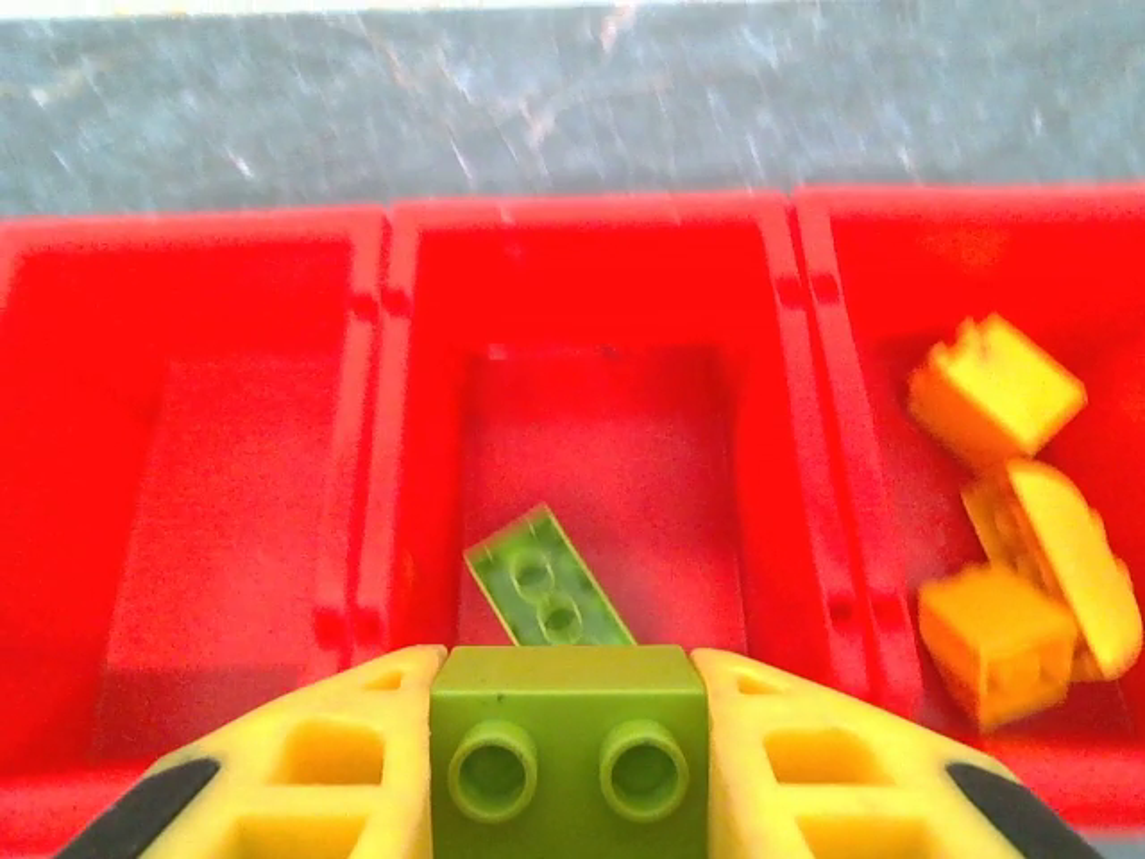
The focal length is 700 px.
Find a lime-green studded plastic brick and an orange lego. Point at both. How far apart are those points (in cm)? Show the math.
Lime-green studded plastic brick: pixel (542, 591), depth: about 21.8 cm
Orange lego: pixel (999, 639), depth: about 20.6 cm
Difference in the image plane: about 13.7 cm
Depth difference = 21.8 - 20.6 = 1.2 cm
Distance = sqrt(difference in the image plane^2 + depth difference^2) = sqrt(13.7^2 + 1.2^2) = 13.8 cm
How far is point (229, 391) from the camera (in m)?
0.272
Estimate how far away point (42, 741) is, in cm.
20.9
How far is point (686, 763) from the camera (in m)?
0.073
